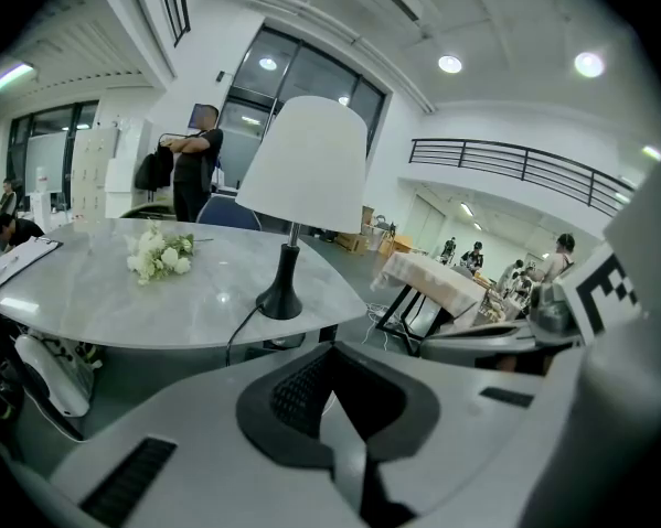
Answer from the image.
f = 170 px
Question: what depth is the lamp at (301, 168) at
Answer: approximately 0.182 meters

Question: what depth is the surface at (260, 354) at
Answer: approximately 0.677 meters

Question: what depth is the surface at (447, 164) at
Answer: approximately 3.299 meters

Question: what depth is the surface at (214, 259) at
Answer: approximately 0.417 meters

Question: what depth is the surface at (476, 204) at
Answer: approximately 3.498 meters

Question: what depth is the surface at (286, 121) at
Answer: approximately 0.172 meters

